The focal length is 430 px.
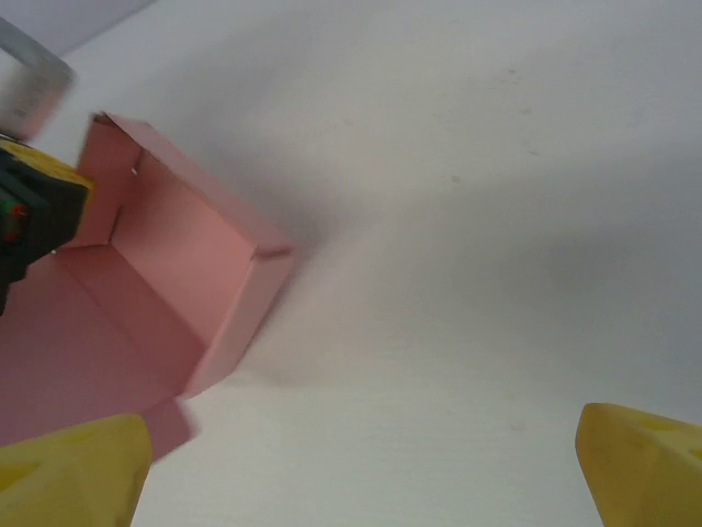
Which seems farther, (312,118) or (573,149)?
(312,118)

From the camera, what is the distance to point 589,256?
199mm

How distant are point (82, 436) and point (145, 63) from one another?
0.481m

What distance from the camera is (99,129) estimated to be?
0.724 ft

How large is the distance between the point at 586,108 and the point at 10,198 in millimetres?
270

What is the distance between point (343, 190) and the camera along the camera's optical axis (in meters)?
0.277

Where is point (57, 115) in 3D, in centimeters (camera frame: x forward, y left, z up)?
(51.3, 35.8, 17.8)

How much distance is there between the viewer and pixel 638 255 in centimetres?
19.0

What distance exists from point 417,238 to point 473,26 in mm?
146

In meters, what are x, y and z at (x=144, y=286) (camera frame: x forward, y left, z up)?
(0.264, 0.130, -0.014)

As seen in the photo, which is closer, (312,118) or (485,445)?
(485,445)

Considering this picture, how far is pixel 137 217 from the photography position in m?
0.262

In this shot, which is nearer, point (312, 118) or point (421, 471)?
point (421, 471)

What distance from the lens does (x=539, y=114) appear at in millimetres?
233

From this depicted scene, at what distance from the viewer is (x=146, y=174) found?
9.97 inches

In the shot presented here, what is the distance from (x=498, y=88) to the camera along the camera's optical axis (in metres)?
0.249

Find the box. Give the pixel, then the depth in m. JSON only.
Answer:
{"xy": [176, 264], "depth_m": 0.257}

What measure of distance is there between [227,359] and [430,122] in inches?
7.37
